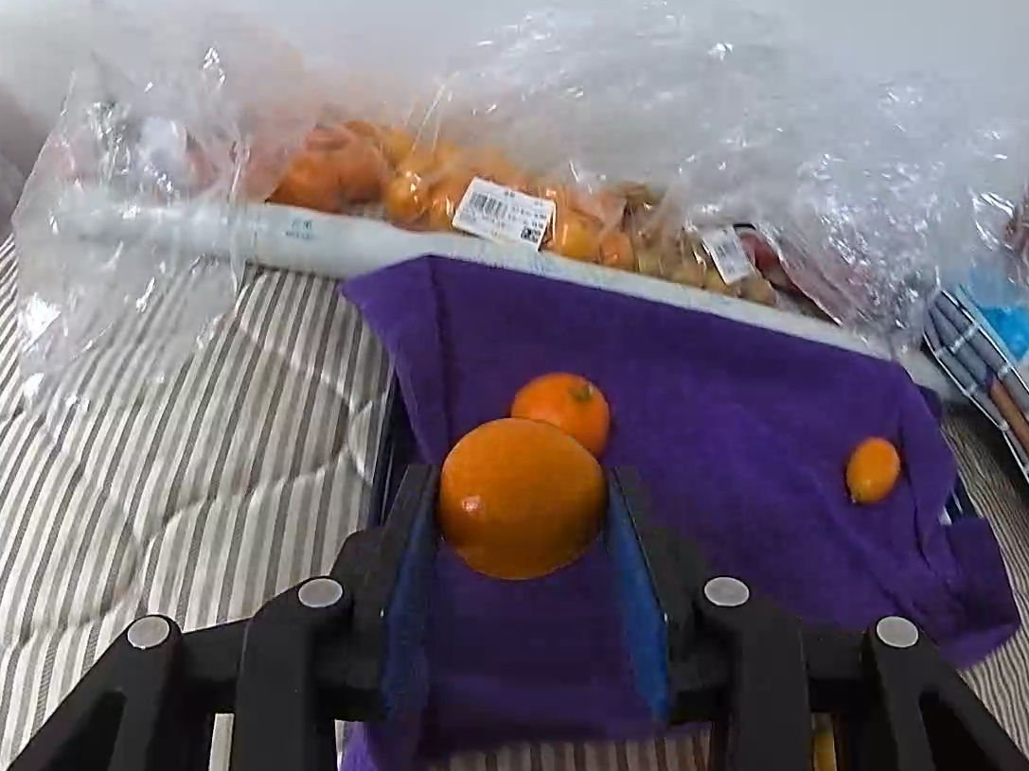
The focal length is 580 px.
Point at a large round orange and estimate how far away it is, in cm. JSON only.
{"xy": [522, 497], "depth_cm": 10.4}
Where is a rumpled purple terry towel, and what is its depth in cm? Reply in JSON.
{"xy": [718, 397], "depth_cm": 30.9}
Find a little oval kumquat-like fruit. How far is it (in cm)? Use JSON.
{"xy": [872, 470], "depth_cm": 27.0}
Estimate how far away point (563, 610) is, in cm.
20.1
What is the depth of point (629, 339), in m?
0.307
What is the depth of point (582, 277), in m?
0.314
